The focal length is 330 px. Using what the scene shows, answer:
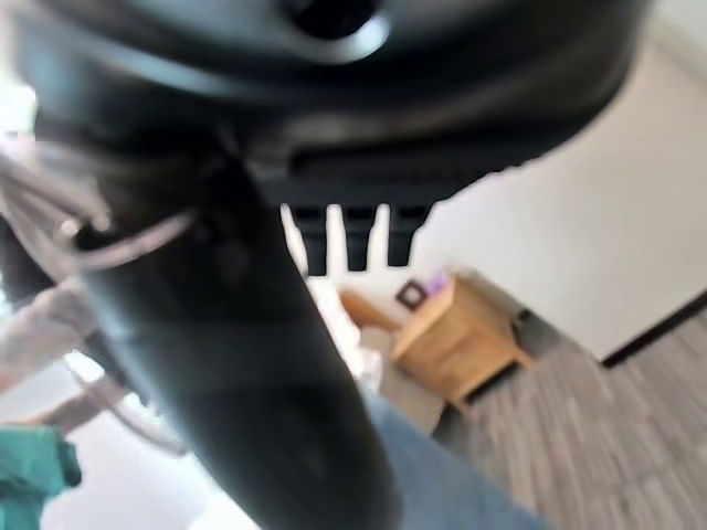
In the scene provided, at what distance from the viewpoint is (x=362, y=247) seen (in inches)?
6.02

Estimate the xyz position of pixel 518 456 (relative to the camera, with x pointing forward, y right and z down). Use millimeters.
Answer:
(1222, 611, 664)

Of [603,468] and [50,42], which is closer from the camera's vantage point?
[50,42]

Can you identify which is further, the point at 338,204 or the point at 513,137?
the point at 338,204

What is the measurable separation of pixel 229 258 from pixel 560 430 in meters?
1.410

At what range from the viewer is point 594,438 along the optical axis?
3.317 feet

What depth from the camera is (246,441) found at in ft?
0.233

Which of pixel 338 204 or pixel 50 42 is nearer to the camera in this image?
pixel 50 42

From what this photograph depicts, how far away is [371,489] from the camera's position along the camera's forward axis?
0.088 meters

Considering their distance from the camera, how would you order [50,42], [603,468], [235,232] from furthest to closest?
1. [603,468]
2. [235,232]
3. [50,42]

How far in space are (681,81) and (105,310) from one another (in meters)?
1.280

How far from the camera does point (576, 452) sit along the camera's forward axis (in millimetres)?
1038

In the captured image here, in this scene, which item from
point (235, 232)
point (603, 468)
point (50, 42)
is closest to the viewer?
point (50, 42)

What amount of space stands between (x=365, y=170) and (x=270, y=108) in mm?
23

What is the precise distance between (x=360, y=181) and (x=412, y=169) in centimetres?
1.1

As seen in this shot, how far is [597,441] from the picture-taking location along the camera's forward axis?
1.002 metres

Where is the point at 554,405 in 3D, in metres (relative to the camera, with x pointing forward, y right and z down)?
(1.233, 0.748, 0.481)

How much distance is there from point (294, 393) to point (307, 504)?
30mm

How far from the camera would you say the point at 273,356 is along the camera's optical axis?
70 mm

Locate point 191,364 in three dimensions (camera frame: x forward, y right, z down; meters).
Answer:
(0.067, -0.032, 0.018)

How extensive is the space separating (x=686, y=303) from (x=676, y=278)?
8.5 centimetres

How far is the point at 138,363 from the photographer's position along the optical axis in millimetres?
65

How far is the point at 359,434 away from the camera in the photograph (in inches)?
3.23
